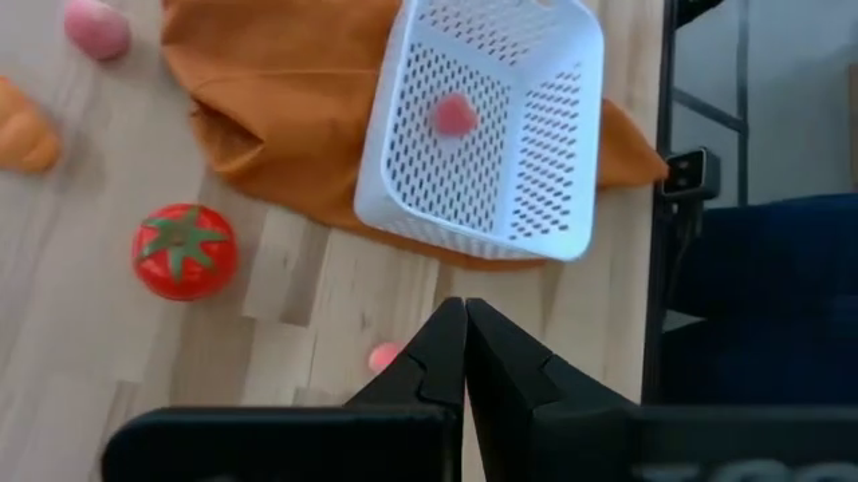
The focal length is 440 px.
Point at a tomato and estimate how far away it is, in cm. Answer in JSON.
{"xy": [185, 249], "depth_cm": 22.9}
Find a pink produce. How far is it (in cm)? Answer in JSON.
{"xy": [97, 24], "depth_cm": 24.6}
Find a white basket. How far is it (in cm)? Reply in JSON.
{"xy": [487, 194], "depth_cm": 35.9}
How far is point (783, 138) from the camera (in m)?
2.209
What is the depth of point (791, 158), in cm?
221.5
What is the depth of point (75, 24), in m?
0.244
